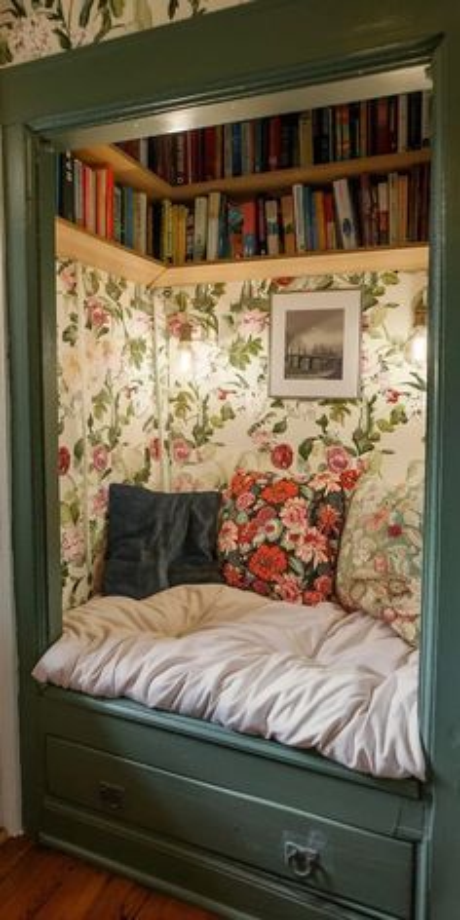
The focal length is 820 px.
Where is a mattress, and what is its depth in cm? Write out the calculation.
Location: (252, 671)
Endpoints: (65, 628), (416, 706)
Span in the image = √((416 − 65)² + (706 − 628)²) = 360 px
Physical span ≈ 94.7 cm
Distance from the camera = focal length × physical span / span in the image = 820 × 94.7 / 360 = 215.7 cm
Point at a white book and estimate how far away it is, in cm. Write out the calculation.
Location: (345, 215)
Endpoints: (340, 180), (349, 248)
Span in the image = √((349 − 340)² + (248 − 180)²) = 69 px
Physical span ≈ 22.8 cm
Distance from the camera = focal length × physical span / span in the image = 820 × 22.8 / 69 = 271.0 cm
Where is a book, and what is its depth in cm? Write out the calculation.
Location: (213, 225)
Endpoints: (211, 258), (215, 191)
Span in the image = √((215 − 211)² + (258 − 191)²) = 67 px
Physical span ≈ 23.5 cm
Distance from the camera = focal length × physical span / span in the image = 820 × 23.5 / 67 = 287.6 cm
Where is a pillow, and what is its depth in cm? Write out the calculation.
Location: (383, 554)
Endpoints: (381, 480), (398, 634)
Span in the image = √((398 − 381)² + (634 − 480)²) = 155 px
Physical span ≈ 47.9 cm
Distance from the camera = focal length × physical span / span in the image = 820 × 47.9 / 155 = 253.4 cm
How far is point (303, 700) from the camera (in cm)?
198.2
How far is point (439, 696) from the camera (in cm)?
184.9
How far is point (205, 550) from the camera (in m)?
2.81
